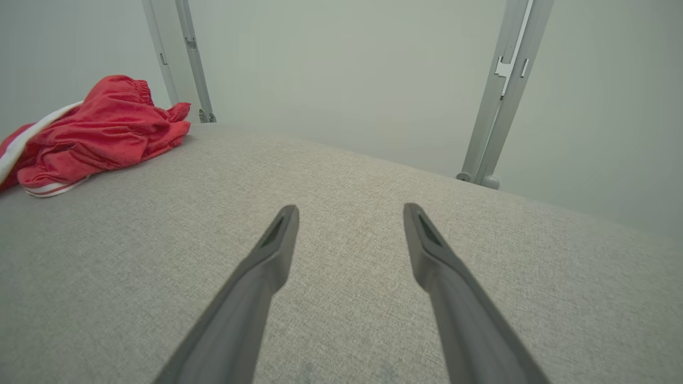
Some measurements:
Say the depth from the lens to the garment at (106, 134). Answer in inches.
About 13 in.

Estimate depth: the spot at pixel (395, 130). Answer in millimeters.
About 653 mm.

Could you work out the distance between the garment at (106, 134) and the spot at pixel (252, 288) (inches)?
About 16 in.

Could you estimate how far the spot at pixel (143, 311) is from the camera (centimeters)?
About 18 cm.

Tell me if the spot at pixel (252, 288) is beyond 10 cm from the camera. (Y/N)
N.

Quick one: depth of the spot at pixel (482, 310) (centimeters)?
About 6 cm.

